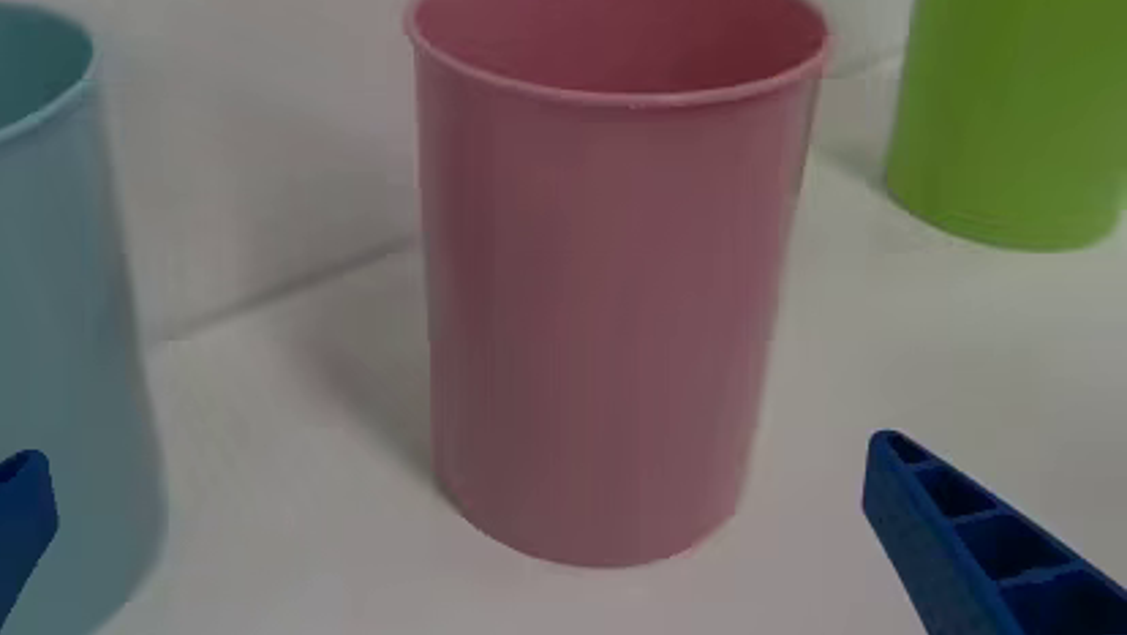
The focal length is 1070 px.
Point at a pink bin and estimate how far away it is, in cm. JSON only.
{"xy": [608, 200], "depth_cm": 36.8}
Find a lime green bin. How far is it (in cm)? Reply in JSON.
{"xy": [1016, 66], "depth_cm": 62.2}
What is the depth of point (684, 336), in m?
0.400
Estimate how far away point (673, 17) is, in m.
0.483
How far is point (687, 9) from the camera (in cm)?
47.8
